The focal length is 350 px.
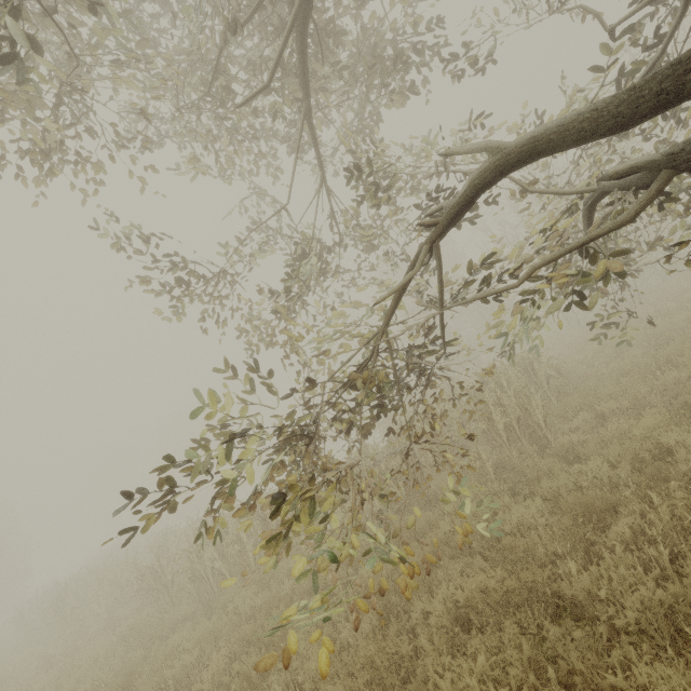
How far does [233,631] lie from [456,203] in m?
7.58

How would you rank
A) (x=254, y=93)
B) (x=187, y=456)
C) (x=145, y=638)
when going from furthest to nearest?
(x=145, y=638) > (x=254, y=93) > (x=187, y=456)

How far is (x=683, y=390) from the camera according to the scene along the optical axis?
6438 millimetres

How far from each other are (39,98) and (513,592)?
299 inches

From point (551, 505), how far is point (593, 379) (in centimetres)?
579

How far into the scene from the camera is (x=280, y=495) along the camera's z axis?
113 inches

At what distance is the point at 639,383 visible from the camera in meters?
7.54

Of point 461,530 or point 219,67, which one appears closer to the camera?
point 461,530

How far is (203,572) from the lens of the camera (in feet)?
28.8

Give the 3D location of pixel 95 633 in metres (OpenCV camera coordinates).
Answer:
(-8.19, 9.43, 11.32)

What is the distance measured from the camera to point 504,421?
6.89 m

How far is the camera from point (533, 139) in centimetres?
244

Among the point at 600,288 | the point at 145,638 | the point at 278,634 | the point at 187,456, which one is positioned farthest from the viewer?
the point at 145,638

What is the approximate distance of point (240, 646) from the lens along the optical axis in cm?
579

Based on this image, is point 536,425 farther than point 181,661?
Yes

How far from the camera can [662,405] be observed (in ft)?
20.3

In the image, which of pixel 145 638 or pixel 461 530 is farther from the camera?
pixel 145 638

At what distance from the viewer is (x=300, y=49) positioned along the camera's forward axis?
4.55m

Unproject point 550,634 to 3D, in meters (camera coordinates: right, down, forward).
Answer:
(1.90, 2.68, 3.20)

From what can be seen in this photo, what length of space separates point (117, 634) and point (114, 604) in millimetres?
4261

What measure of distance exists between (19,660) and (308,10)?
2096 centimetres
